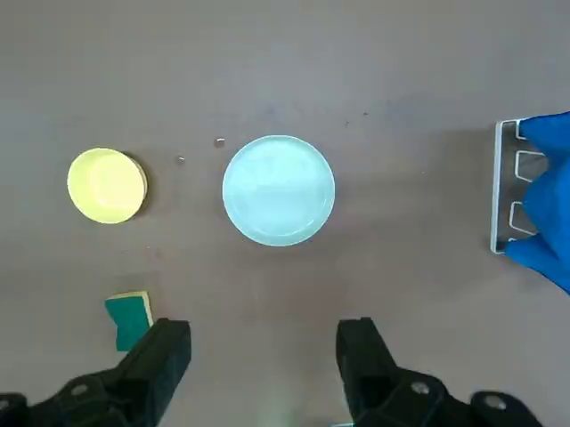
Give me the width of the pale mint IKEA plate, please. In m, please.
Answer:
0.182 m.
Need depth of the small yellow dish from the camera. In m, please.
Answer:
0.567 m.
dist the small yellow dish at pixel (x=105, y=180) to the pale mint IKEA plate at pixel (x=278, y=187)? In m, please.
Answer:
0.286 m.
What's the range from the camera to the pale mint IKEA plate? In m, please.
Answer:
0.577 m.
